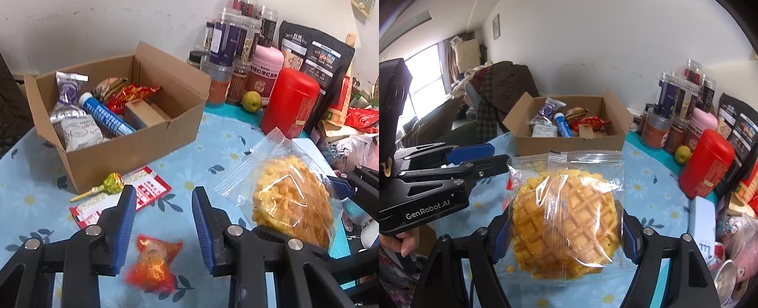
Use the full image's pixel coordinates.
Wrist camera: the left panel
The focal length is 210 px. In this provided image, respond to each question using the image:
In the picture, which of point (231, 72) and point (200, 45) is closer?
point (231, 72)

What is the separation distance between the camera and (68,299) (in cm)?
4.1

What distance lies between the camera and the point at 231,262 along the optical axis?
0.227 feet

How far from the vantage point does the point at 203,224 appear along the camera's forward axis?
8.9 centimetres

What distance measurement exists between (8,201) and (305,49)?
0.670 m

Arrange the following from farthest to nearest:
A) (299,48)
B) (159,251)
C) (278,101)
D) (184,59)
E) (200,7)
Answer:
1. (184,59)
2. (200,7)
3. (299,48)
4. (278,101)
5. (159,251)

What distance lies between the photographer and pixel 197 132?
37.0 centimetres

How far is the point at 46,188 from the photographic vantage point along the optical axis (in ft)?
0.763

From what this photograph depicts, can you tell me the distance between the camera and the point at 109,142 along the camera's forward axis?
22.3cm

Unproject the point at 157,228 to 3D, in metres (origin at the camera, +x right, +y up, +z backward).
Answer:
(-0.037, -0.093, -0.245)

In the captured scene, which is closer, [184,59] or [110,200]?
[110,200]

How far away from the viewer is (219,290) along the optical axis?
0.653 feet

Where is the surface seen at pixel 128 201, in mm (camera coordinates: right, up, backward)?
(-30, -24, -98)

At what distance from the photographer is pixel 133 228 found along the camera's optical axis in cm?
23.7

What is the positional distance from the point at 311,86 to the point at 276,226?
1.121ft

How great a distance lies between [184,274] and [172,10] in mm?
637

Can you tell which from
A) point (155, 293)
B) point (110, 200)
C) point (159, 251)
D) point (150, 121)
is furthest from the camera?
point (150, 121)

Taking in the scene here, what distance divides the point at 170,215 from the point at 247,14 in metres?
0.522

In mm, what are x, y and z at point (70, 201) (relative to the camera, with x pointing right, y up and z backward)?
(-154, -66, -235)

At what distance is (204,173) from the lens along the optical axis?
1.070 ft

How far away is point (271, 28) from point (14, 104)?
3.120ft

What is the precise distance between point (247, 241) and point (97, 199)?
22.4cm

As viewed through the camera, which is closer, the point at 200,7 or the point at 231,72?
the point at 231,72
